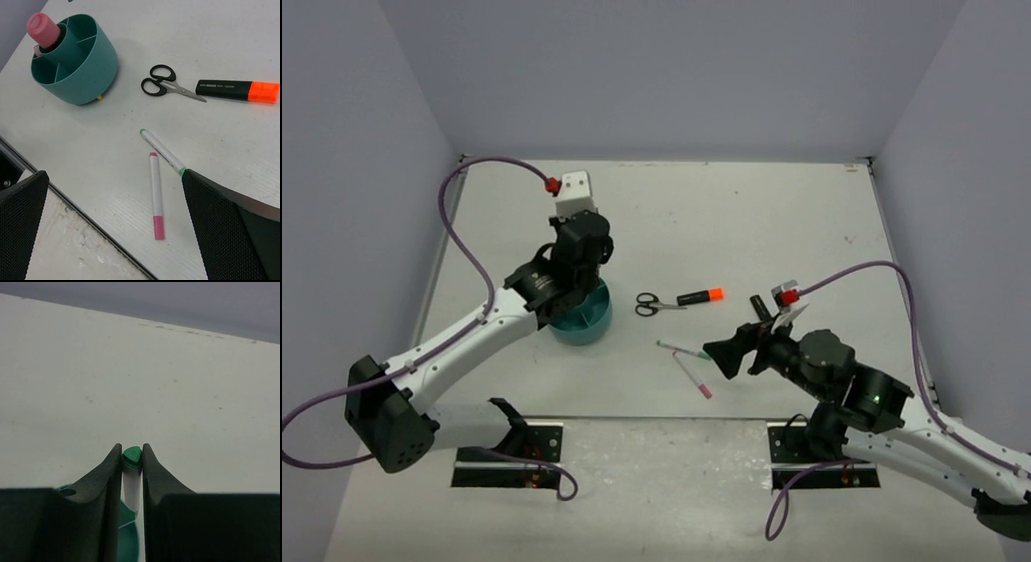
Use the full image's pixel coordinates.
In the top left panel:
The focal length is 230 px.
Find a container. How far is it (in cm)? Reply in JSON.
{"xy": [86, 64], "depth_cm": 36.1}
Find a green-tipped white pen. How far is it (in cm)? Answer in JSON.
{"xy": [162, 150], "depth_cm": 34.0}
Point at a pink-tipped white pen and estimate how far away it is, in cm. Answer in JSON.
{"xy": [156, 196], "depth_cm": 32.3}
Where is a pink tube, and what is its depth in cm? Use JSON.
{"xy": [44, 29], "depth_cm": 34.5}
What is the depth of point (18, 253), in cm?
10.6
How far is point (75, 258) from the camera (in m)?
0.347
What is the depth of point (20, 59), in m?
0.644
